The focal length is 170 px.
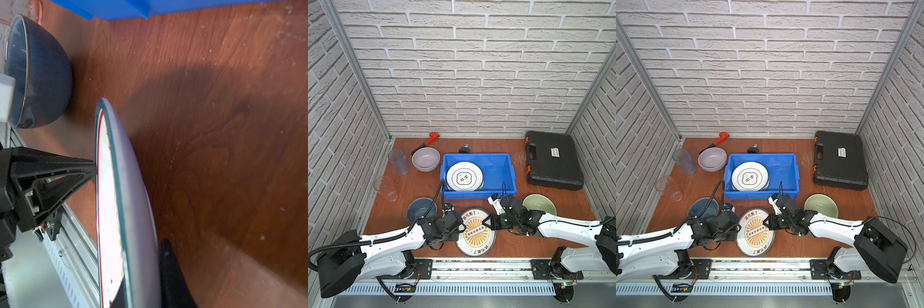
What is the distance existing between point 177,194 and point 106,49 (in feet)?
0.589

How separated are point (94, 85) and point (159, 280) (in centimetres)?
22.2

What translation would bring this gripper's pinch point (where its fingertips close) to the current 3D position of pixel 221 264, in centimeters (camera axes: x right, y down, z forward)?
(5.1, 2.6, 3.1)

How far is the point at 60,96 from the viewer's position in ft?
0.779

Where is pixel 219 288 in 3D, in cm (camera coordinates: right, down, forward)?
(4.8, 9.1, 12.8)

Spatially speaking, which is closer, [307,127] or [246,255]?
[307,127]

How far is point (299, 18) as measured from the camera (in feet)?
0.304

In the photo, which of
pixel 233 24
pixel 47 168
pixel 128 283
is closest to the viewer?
pixel 128 283

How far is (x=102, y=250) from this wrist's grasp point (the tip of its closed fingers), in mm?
114

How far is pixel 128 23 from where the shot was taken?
17.8cm

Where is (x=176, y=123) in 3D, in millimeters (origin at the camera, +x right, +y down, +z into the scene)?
(19, -25, 146)

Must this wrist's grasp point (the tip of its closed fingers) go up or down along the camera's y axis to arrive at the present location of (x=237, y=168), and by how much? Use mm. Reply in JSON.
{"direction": "up", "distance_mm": 39}

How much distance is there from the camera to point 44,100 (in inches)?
8.71

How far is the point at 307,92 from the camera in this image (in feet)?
0.302

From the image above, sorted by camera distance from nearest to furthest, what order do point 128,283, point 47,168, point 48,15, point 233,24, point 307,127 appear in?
point 128,283
point 307,127
point 233,24
point 47,168
point 48,15

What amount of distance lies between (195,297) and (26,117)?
261 mm

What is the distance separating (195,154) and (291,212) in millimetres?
67

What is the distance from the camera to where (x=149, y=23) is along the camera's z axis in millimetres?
161

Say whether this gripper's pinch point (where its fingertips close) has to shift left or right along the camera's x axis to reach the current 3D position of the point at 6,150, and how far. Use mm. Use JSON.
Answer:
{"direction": "left", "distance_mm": 160}

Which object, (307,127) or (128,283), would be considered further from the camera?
(307,127)

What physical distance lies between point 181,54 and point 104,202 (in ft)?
0.496

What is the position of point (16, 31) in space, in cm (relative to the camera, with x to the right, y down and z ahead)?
(-19.9, -16.7, 24.4)

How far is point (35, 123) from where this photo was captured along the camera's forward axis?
238 millimetres

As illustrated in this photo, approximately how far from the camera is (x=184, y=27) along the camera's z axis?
13.7cm

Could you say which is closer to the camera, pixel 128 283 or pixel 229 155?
pixel 128 283

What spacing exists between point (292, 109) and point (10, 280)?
87.3 centimetres

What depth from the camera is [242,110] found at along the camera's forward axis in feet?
0.370
